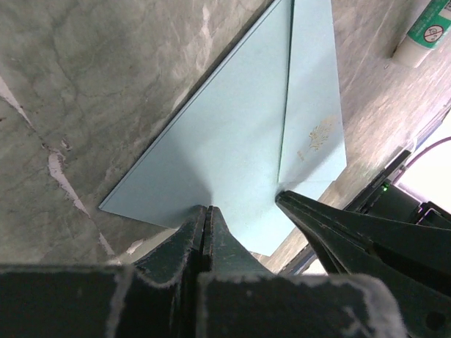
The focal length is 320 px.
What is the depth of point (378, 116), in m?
0.28
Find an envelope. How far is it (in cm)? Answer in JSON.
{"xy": [249, 143], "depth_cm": 14.6}
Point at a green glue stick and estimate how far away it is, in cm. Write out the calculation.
Pixel: (429, 34)
Edge pixels: (420, 15), (444, 35)
Size in the image = √((444 - 420)² + (35 - 15)²) = 31 px
True size ≈ 1.8 cm
Depth = focal length · true size / size in the image = 320 · 1.8 / 31 = 18.6 cm
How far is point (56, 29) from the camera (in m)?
0.06
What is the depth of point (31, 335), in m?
0.03
